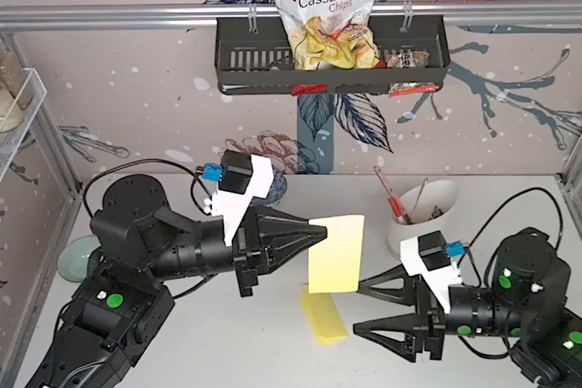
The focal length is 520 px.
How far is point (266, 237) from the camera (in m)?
0.54
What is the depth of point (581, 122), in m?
1.19
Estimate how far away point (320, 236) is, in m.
0.57
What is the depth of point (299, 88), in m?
0.91
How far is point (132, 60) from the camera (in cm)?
107.5
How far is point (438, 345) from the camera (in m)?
0.59
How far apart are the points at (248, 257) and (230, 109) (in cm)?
70.0
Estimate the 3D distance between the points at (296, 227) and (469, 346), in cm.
28.5
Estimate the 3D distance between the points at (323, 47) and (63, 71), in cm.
55.1
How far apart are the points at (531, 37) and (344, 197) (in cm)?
49.6
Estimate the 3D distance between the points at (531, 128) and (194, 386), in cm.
92.4
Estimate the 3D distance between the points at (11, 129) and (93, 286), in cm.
49.8
